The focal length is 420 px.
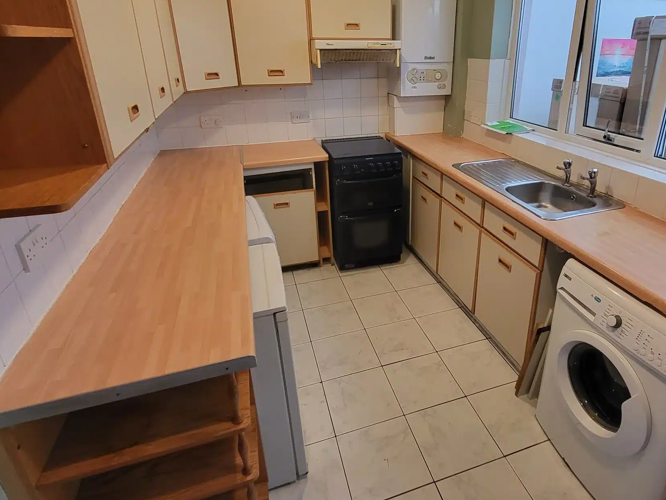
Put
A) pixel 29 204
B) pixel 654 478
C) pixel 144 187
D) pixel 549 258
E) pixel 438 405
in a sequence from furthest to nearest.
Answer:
pixel 144 187 → pixel 438 405 → pixel 549 258 → pixel 654 478 → pixel 29 204

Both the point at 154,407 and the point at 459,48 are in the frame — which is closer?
the point at 154,407

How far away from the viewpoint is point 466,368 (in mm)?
2127

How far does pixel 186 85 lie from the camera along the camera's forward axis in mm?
2502

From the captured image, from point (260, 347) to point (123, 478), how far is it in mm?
467

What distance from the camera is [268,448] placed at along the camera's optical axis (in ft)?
5.40

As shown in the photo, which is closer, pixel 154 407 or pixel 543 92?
pixel 154 407

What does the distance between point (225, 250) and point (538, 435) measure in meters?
1.50

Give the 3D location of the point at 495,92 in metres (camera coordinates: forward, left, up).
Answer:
(2.66, -1.12, 1.09)

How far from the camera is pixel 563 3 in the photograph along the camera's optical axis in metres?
2.29

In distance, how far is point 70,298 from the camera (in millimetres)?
1433

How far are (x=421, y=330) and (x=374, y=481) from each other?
90 centimetres

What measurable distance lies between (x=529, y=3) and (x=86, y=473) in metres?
3.07

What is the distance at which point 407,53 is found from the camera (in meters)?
2.73

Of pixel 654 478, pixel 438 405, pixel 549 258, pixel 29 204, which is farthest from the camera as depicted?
pixel 438 405

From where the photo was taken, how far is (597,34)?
6.51 ft

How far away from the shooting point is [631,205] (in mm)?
1716

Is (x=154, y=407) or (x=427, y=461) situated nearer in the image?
(x=154, y=407)

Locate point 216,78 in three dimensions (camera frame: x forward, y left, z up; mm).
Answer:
(2586, 693, 1061)

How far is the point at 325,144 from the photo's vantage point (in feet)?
9.86

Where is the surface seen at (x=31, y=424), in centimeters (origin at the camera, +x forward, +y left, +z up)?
(113, 68, -39)

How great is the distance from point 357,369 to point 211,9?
217 centimetres

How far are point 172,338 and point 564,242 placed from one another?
1334 mm
